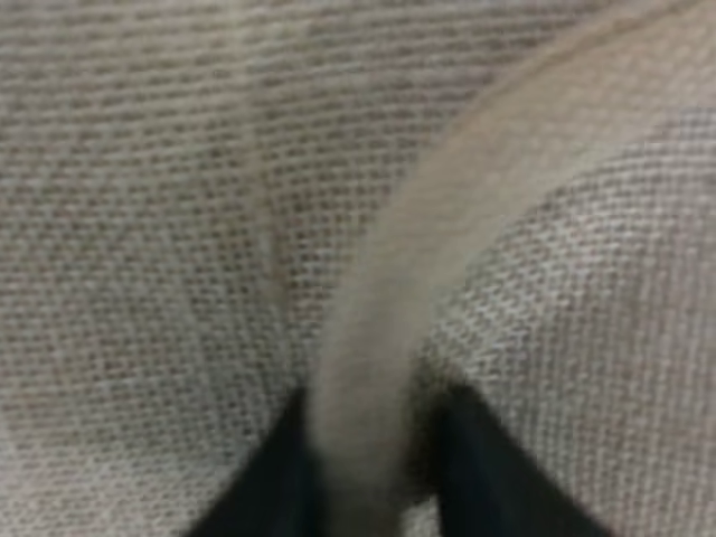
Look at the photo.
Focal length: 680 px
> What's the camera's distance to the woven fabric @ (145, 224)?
11.1 cm
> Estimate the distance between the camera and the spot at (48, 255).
11.2 cm
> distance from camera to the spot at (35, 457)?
12.6 cm
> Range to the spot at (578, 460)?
12.1 cm
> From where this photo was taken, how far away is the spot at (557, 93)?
9.7 cm
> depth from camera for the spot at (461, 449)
10.6 cm
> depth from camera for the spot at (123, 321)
11.7 cm
